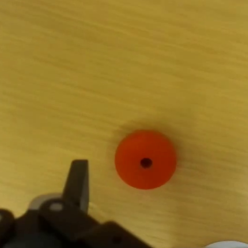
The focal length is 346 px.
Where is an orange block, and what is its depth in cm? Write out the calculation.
Location: (146, 153)
Edge pixels: (114, 159), (177, 159)
Apparent size = 177 - 114 = 63 px
Physical size ≈ 3.8 cm
Depth = focal length · physical size / apparent size = 346 · 3.8 / 63 = 20.9 cm
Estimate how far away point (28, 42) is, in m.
0.198
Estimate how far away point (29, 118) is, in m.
0.213
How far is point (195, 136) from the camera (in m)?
0.212
